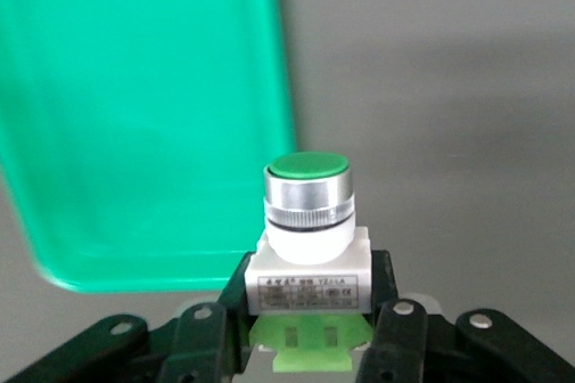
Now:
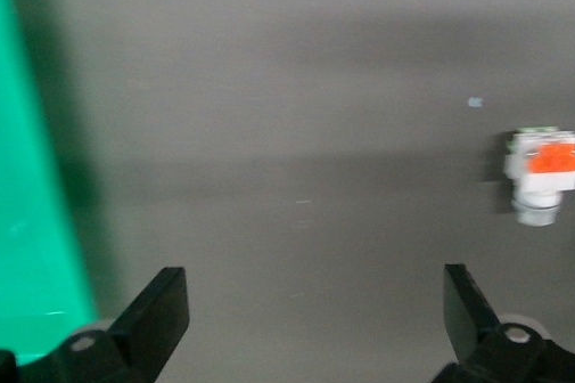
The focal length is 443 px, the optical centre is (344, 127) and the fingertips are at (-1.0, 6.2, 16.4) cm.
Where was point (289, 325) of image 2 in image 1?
[438, 261]
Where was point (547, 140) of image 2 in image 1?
out of view
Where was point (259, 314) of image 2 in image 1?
[413, 251]
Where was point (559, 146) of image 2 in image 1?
out of view
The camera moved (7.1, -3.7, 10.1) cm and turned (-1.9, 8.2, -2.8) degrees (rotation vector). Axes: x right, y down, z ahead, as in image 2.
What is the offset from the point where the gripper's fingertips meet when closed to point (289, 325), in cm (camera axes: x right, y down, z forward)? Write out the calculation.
Match in image 1: (438, 261)
Lens distortion: small
With the camera's turn undone = (438, 261) rotated by (1.9, -8.2, 2.8) degrees = (367, 246)
Shift in y = 246 − 325 = -79 px
Pixels from centre = 246 − 127 = 119 px
Depth = (focal length × move down − pixels from centre × move ahead) / shift = (443 × (-3.7) − 119 × 10.1) / (-79) = (-1639.1 − 1201.9) / (-79) = -2841 / (-79) = 36.0 cm
Right of the camera = (x − centre x) × depth / focal length = (289 − 344) × 36.0 / 443 = -4.5 cm
Down from the camera = (y − centre y) × depth / focal length = (325 − 127) × 36.0 / 443 = 16.1 cm
Offset = (right, down, depth) − fingertips = (-4.5, 16.1, 36.0) − (-1.0, 6.2, 16.4) = (-3.5, 9.9, 19.6) cm
Between the fingers? no
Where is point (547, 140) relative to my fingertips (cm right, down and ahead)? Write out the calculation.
Match in image 1: out of view, so can't triangulate
Depth by eye ≈ 28.2 cm
Right of the camera = (x − centre x) × depth / focal length = (547 − 344) × 28.2 / 443 = 12.9 cm
Down from the camera = (y − centre y) × depth / focal length = (140 − 127) × 28.2 / 443 = 0.8 cm
Offset = (right, down, depth) − fingertips = (12.9, 0.8, 28.2) − (-1.0, 6.2, 16.4) = (13.9, -5.4, 11.8) cm
Between the fingers? no
